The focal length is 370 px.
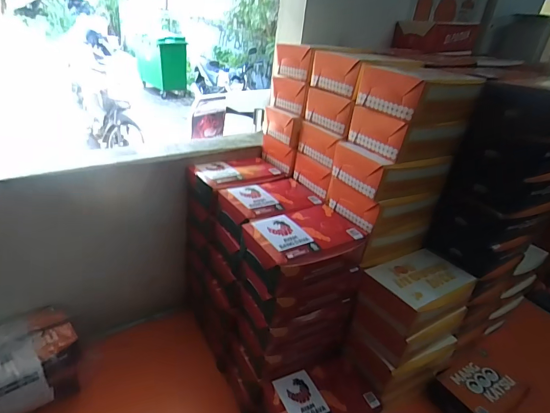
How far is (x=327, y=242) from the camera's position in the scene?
0.57m

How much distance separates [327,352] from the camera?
0.68 meters

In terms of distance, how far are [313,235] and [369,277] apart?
0.424 ft

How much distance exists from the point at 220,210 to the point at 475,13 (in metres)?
1.03

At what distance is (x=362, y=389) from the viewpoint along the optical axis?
632 mm

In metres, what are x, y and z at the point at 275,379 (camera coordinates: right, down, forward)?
(0.000, 0.297, 0.628)

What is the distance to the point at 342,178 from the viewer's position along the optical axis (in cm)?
63.5

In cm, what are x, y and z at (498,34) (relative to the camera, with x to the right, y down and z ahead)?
(74.3, -57.4, 122.2)

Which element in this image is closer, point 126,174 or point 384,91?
point 384,91

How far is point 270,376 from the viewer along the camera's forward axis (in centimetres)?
62.5

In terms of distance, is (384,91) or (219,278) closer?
(384,91)

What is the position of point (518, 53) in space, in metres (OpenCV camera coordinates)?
(0.780, -0.491, 1.176)

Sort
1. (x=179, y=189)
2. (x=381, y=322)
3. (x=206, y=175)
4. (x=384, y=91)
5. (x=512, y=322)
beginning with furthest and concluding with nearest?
1. (x=512, y=322)
2. (x=179, y=189)
3. (x=206, y=175)
4. (x=381, y=322)
5. (x=384, y=91)

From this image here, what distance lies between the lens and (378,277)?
611 millimetres

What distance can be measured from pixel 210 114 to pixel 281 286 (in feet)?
7.81

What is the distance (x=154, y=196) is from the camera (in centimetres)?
76.9

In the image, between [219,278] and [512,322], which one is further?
[512,322]

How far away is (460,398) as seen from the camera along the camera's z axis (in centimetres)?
72.3

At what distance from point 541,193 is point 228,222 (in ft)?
1.71

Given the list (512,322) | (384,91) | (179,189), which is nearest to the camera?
(384,91)

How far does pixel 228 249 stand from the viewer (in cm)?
66.6

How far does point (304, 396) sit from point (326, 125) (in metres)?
0.47

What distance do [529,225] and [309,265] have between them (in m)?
0.41
